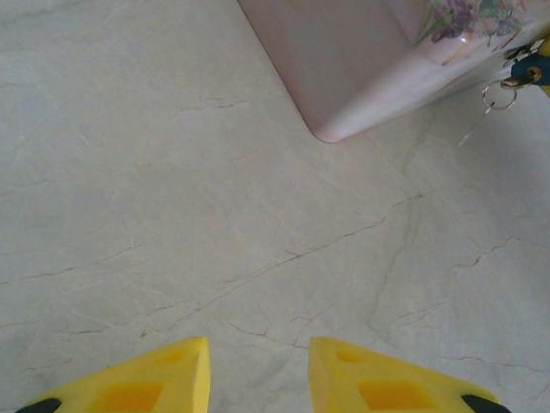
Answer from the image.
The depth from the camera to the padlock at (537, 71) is 0.198 meters.
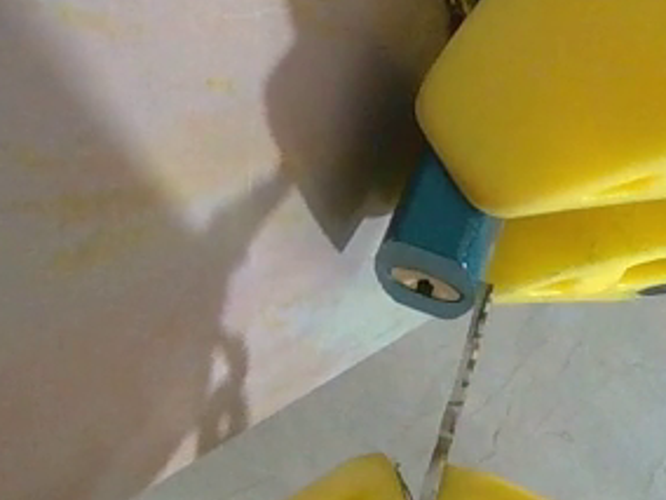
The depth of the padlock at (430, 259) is 0.087 meters.
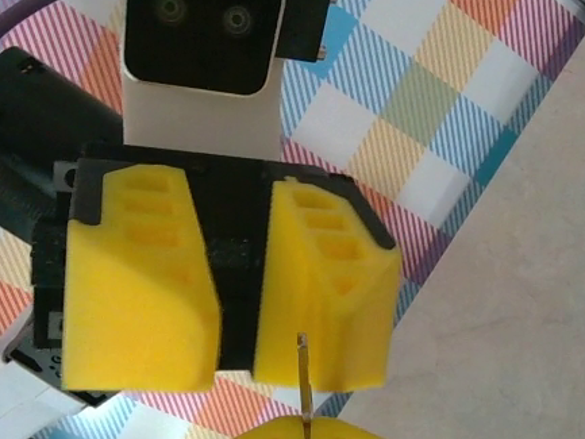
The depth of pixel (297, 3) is 0.158 meters.
